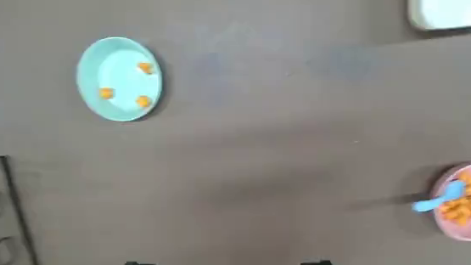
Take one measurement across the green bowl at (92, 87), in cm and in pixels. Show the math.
Actual size ≈ 12.1 cm
Edges: (119, 37), (119, 121)
Size in pixels = 121 - 37 = 84 px
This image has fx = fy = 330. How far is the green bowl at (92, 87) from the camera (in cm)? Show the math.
Distance = focal length * actual size / size in pixels = 330 * 12.1 / 84 = 47.5 cm
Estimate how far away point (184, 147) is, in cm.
54.9
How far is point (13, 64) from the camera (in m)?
0.508
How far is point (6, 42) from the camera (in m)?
0.500
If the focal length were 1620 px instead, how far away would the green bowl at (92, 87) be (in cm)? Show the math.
Distance = focal length * actual size / size in pixels = 1620 * 12.1 / 84 = 233.4 cm
